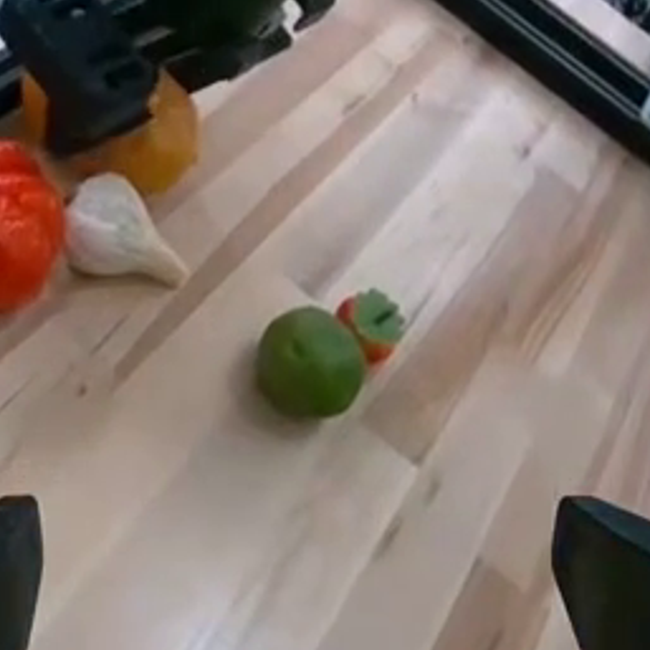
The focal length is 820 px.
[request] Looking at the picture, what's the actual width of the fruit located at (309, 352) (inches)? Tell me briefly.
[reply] Approximately 1.9 in.
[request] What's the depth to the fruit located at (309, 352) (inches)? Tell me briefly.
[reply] About 14.1 in from the camera.
